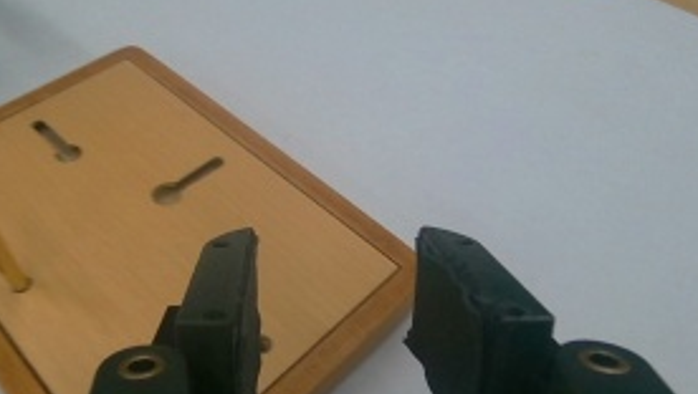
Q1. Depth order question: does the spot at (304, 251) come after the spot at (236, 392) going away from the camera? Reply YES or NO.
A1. YES

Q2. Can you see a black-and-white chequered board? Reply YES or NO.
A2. NO

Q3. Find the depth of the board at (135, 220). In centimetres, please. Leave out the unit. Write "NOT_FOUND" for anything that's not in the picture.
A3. 18.2

